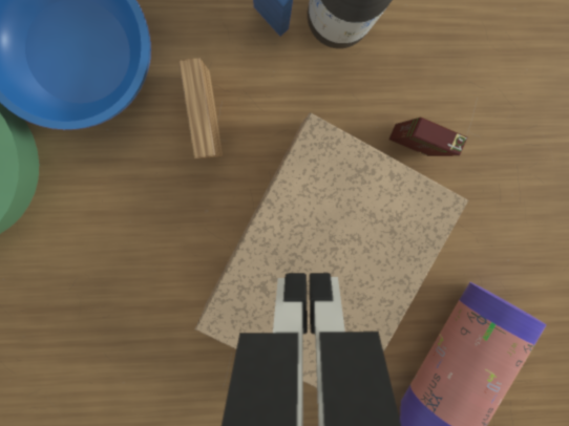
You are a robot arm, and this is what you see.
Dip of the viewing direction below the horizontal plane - 82 deg
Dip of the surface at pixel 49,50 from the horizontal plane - 0 deg
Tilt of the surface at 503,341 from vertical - 76 deg
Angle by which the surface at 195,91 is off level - 0 deg
